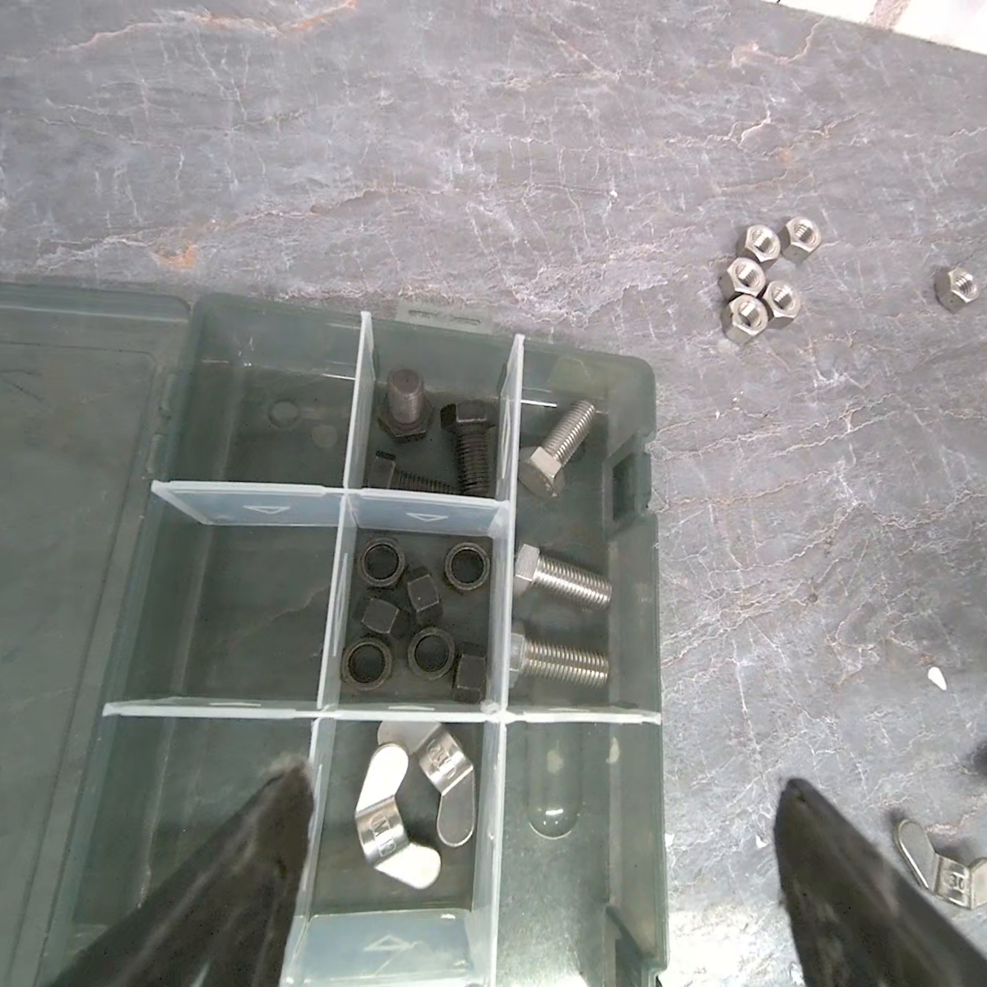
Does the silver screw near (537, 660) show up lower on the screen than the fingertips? no
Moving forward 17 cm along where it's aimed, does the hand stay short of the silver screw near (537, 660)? no
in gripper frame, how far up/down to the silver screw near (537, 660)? 8.3 cm down
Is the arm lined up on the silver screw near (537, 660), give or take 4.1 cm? no
